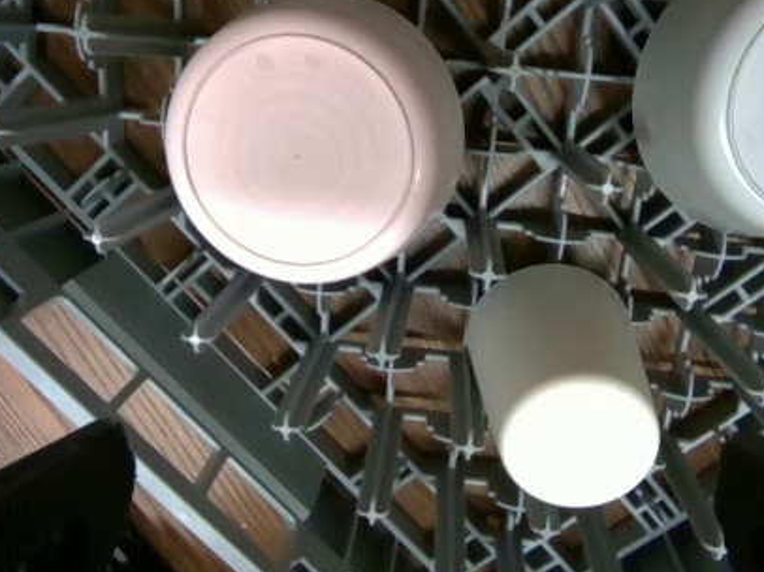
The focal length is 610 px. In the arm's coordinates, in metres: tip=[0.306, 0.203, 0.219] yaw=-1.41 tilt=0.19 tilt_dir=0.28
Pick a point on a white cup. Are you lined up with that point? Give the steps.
White cup: pixel (557, 362)
Spot straight below the gripper: (433, 229)
Error right in the image ≈ 0.045 m
Error up in the image ≈ -0.041 m
Image right, in the arm's axes = (cos(yaw), sin(yaw)) = (cos(-1.41), sin(-1.41)) = (0.160, -0.987)
Image up, in the arm's axes = (-sin(yaw), cos(yaw)) = (0.987, 0.160)
Move = error right * image right + error up * image up = 0.045 * (0.160, -0.987) + (-0.041) * (0.987, 0.160) = (-0.033, -0.051) m
New position = tip + move = (0.306, 0.203) + (-0.033, -0.051) = (0.273, 0.152) m
Distance to move = sqrt((-0.033)^2 + (-0.051)^2) = 0.061 m
Lined up (within 0.02 m)? 0.061 >= 0.02, so no
